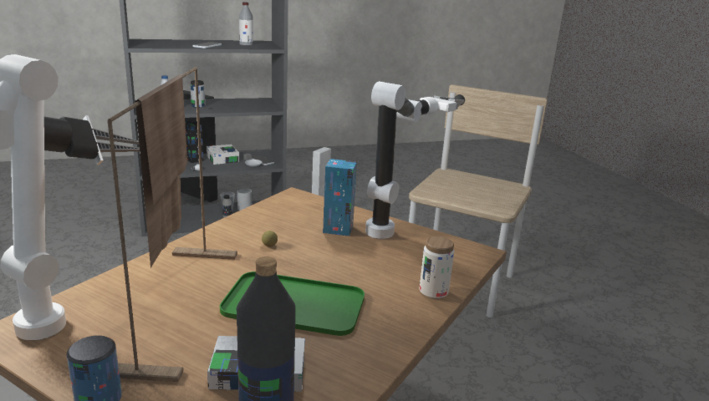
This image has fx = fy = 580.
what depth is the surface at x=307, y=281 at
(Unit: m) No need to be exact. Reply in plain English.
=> It's 1.4 m away.
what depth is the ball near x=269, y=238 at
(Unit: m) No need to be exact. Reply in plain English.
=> It's 1.5 m away.
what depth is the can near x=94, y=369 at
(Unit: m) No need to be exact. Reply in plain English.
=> It's 0.9 m away.
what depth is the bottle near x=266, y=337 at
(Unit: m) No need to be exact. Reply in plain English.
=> It's 0.8 m away.
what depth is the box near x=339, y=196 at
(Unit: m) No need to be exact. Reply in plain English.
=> It's 1.6 m away.
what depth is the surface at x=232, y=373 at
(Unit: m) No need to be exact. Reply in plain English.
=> It's 1.0 m away.
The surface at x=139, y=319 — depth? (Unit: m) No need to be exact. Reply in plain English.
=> Its depth is about 1.2 m.
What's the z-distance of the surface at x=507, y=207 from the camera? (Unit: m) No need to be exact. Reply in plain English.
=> Around 2.3 m.
